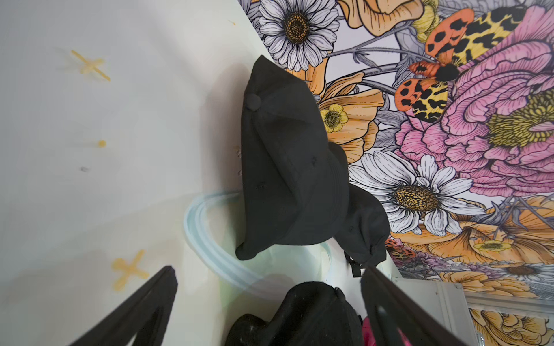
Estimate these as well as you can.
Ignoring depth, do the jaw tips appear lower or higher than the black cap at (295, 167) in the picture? lower
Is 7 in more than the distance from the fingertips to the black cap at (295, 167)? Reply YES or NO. YES
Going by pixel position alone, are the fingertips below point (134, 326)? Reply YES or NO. NO
